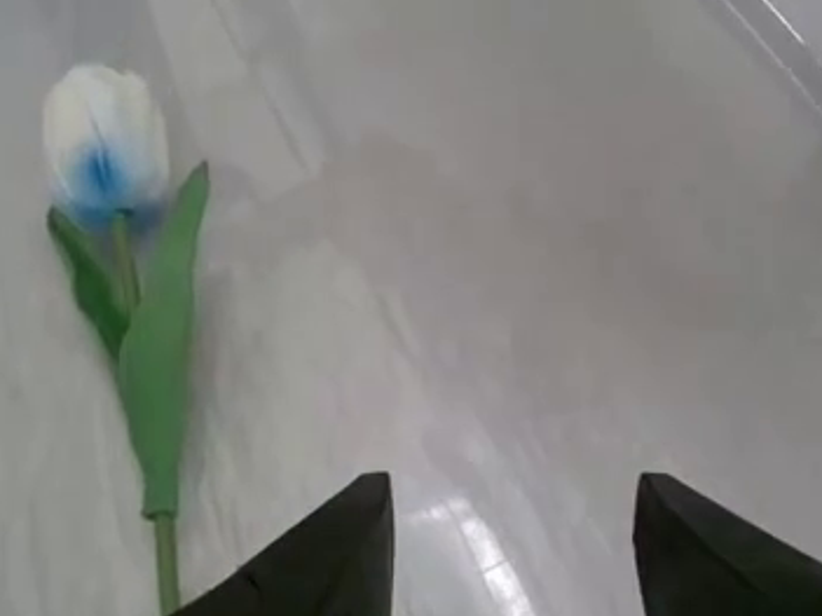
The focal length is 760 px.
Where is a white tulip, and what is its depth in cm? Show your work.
Position in the image: (111, 179)
Endpoints: (91, 66), (117, 214)
Apparent size = sqrt((117 - 91)^2 + (214 - 66)^2) = 150 px
True size: about 4.5 cm
Depth = focal length * true size / apparent size = 760 * 4.5 / 150 = 22.8 cm
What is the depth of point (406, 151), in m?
0.27
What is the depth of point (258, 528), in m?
0.20
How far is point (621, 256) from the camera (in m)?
0.25
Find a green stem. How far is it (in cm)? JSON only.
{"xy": [167, 575], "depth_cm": 19.6}
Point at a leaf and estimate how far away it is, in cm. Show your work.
Position in the image: (158, 340)
Endpoints: (124, 335), (189, 342)
Apparent size = sqrt((189 - 124)^2 + (342 - 335)^2) = 65 px
True size: about 1.7 cm
Depth = focal length * true size / apparent size = 760 * 1.7 / 65 = 19.9 cm
